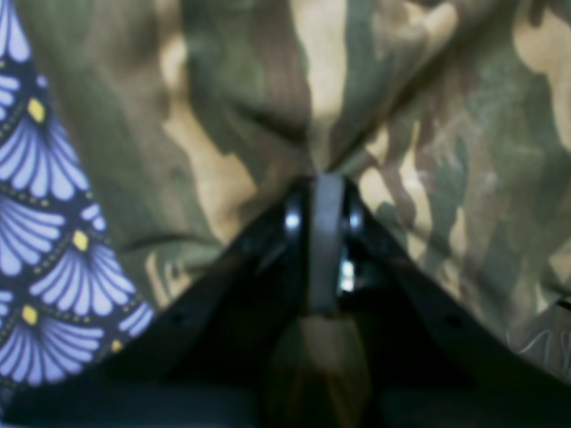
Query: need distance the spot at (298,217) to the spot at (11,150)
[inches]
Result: 3.3in
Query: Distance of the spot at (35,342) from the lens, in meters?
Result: 0.111m
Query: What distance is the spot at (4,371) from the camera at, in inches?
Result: 4.4in
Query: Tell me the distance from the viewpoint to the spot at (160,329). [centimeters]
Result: 6.4cm
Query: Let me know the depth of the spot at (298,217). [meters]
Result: 0.095m
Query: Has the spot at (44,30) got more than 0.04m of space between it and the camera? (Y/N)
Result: Y
